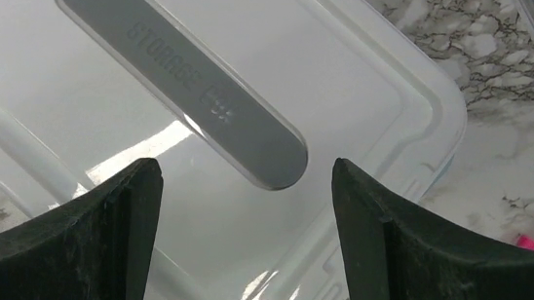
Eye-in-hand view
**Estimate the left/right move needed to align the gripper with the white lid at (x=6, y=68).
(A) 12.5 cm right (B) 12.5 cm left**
(B) 12.5 cm left

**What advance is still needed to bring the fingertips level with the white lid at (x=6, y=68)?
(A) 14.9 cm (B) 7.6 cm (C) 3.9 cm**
(B) 7.6 cm

